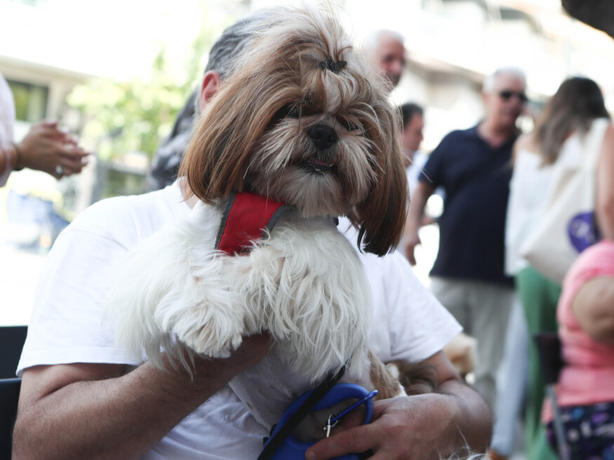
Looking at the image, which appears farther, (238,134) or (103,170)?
(103,170)

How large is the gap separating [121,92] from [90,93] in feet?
2.81

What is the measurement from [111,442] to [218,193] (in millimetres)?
613

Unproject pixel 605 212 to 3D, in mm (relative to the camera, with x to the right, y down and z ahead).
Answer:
(1897, -109, 4464)

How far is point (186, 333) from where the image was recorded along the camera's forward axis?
1.36 m

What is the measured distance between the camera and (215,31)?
655 inches

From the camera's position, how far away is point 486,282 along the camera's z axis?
17.8ft

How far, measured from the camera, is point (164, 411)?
1540 mm

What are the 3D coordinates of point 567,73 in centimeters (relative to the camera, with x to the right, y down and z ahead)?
(856, -516, 2310)

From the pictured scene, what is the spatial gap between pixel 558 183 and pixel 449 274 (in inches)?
46.3

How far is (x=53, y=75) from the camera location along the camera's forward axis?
21.1m

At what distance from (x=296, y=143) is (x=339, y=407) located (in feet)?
2.12

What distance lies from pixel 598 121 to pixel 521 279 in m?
1.16

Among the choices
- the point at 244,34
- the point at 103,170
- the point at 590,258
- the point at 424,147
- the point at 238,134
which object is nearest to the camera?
the point at 238,134

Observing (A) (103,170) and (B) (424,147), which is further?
(B) (424,147)

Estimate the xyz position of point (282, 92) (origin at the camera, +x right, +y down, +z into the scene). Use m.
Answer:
(-0.05, -0.28, 1.44)

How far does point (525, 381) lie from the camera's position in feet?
17.7

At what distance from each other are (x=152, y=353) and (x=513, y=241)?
3.94m

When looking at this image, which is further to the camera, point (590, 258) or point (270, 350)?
point (590, 258)

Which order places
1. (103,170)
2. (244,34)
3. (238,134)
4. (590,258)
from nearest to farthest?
(238,134) < (244,34) < (590,258) < (103,170)

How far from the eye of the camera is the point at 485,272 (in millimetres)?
5379

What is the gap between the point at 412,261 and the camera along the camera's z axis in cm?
575

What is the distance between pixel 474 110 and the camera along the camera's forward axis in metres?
30.0
